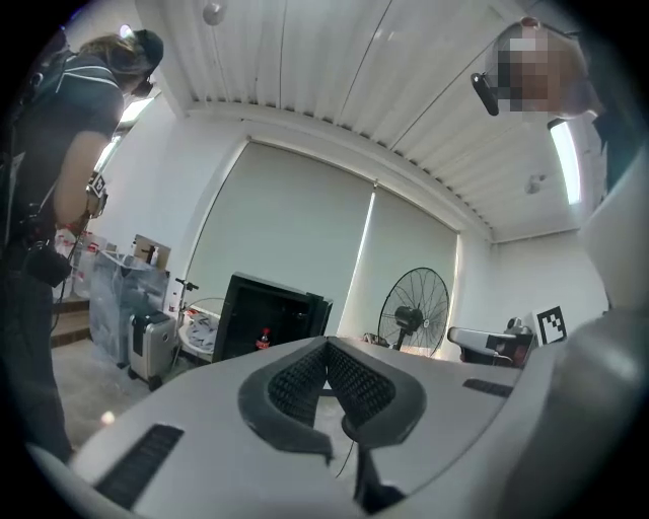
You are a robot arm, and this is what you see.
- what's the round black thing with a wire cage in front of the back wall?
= it's a large fan.
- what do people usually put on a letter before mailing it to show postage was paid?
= a stamp
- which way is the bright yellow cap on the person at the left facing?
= the cap is dark, not yellow, and it faces right
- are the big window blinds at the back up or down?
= pulled down
- Distance of the spot located at (x=259, y=319) relative to the bottle located at (x=265, y=340) (feet)? Digits only.
= 0.5
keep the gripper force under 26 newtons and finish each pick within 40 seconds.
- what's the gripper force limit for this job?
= the gripper force has to stay under 26 newtons.
